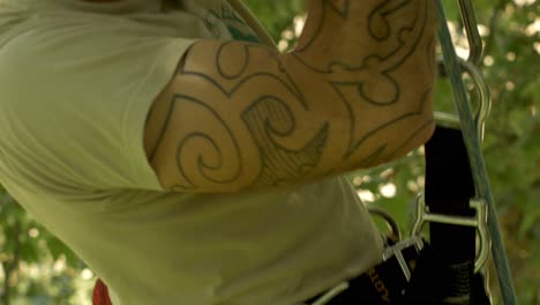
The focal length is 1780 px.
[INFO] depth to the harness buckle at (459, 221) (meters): 1.66
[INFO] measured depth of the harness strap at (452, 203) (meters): 1.69
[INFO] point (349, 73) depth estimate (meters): 1.46
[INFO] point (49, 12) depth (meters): 1.56
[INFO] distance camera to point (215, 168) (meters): 1.50
